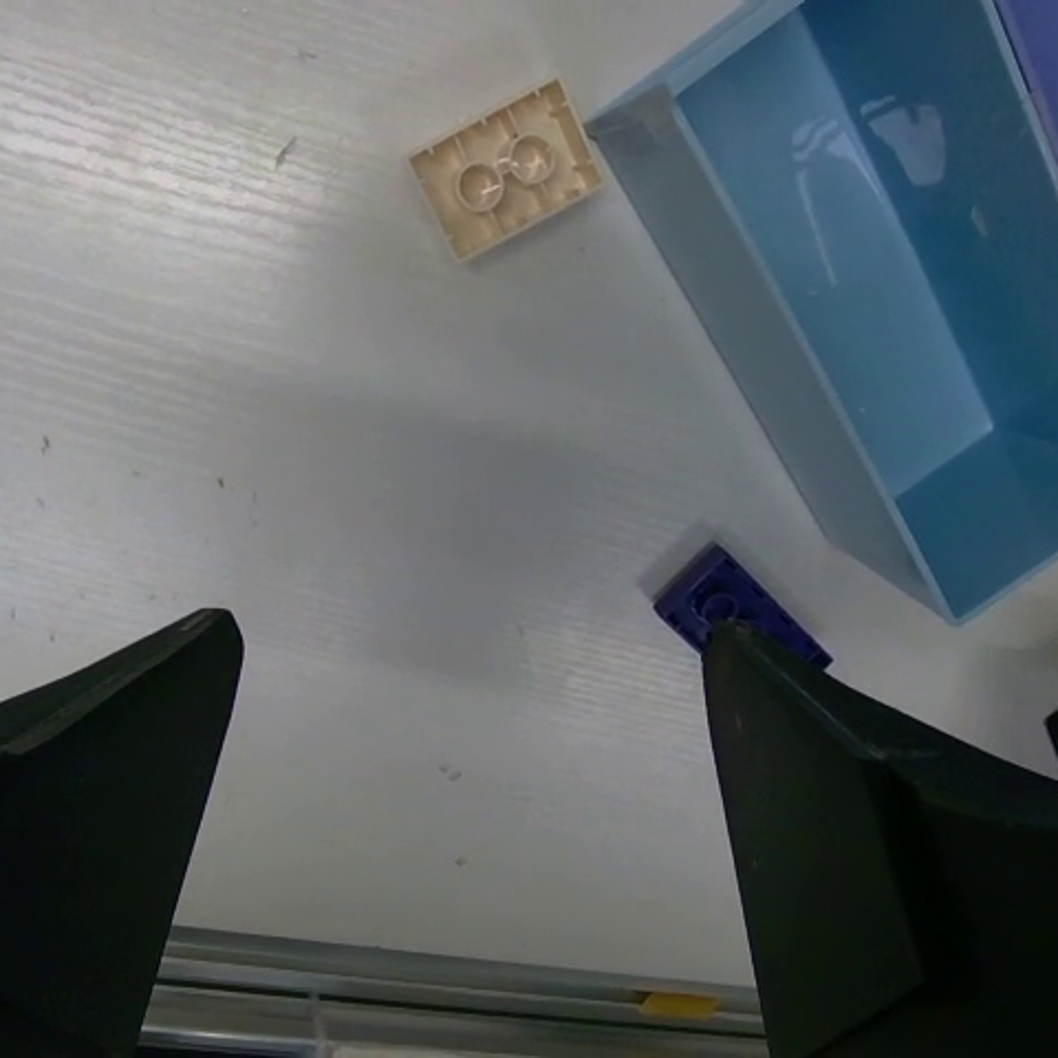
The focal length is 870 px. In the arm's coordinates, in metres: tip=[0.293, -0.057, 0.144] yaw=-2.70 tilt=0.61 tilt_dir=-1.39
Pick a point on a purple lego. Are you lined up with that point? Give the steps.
Purple lego: pixel (713, 594)
Going straight down, the gripper lands at: (404, 469)
Error right in the image ≈ 0.103 m
Error up in the image ≈ -0.044 m
Image right, in the arm's axes = (cos(yaw), sin(yaw)) = (cos(-2.70), sin(-2.70)) = (-0.904, -0.427)
Image up, in the arm's axes = (-sin(yaw), cos(yaw)) = (0.427, -0.904)
Move = error right × image right + error up × image up = 0.103 × (-0.904, -0.427) + (-0.044) × (0.427, -0.904) = (-0.112, -0.004) m
Goal = tip + move = (0.293, -0.057) + (-0.112, -0.004) = (0.181, -0.061) m
Distance to move = √((-0.112)² + (-0.004)²) = 0.112 m
Lined up (within 0.02 m)? 0.112 ≥ 0.02, so no
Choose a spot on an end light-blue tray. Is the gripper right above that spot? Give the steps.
End light-blue tray: pixel (836, 170)
Going straight down, the gripper lands at: (404, 469)
Error right in the image ≈ 0.133 m
Error up in the image ≈ 0.091 m
Image right, in the arm's axes = (cos(yaw), sin(yaw)) = (cos(-2.70), sin(-2.70)) = (-0.904, -0.427)
Image up, in the arm's axes = (-sin(yaw), cos(yaw)) = (0.427, -0.904)
Move = error right × image right + error up × image up = 0.133 × (-0.904, -0.427) + 0.091 × (0.427, -0.904) = (-0.081, -0.139) m
Goal = tip + move = (0.293, -0.057) + (-0.081, -0.139) = (0.212, -0.196) m
Distance to move = √((-0.081)² + (-0.139)²) = 0.161 m
Lined up (within 0.02 m)? 0.161 ≥ 0.02, so no
